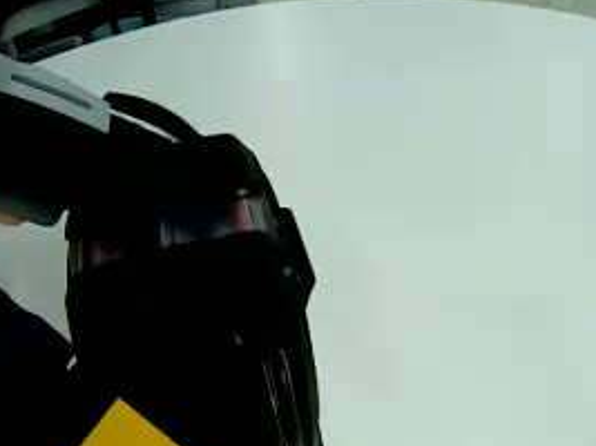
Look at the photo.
1. Quick one: depth of the spot at (280, 422)? Answer in cm. Digits only.
8.7
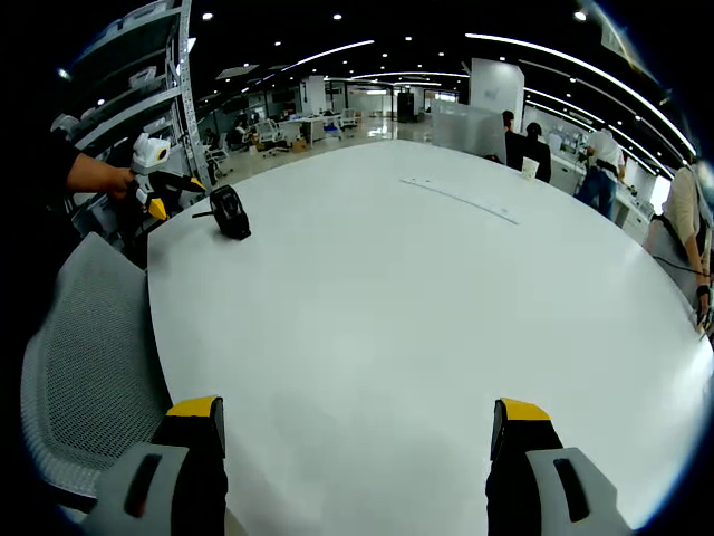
2. Quick one: depth of the spot at (298, 94)? Answer in cm. Digits only.
447.2
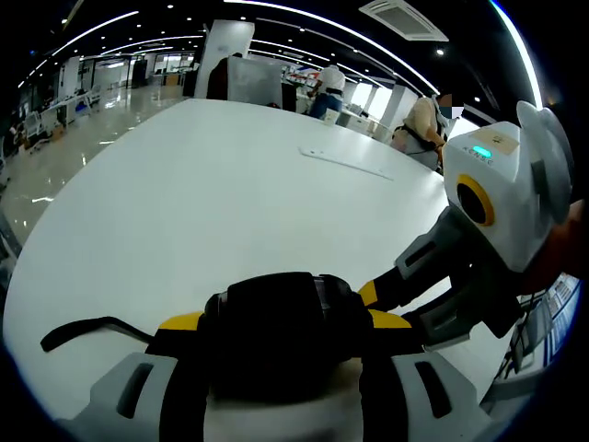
3. Quick one: depth of the spot at (388, 264)? Answer in cm. Digits only.
24.4
